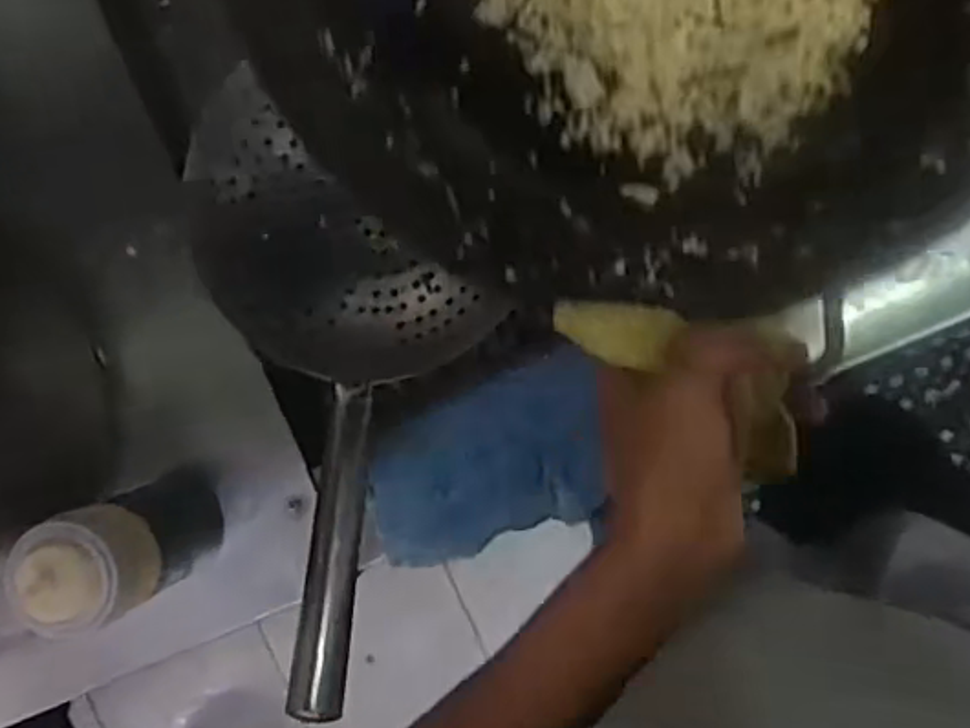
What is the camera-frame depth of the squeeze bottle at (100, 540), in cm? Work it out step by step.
Edges: (6, 599), (223, 513)
Physical span across the view: about 14.7 cm
Span in the image = sqrt((223 - 6)^2 + (599 - 513)^2) = 233 px
Focal length: about 1020 px
Depth = focal length * physical span / span in the image = 1020 * 14.7 / 233 = 64.4 cm
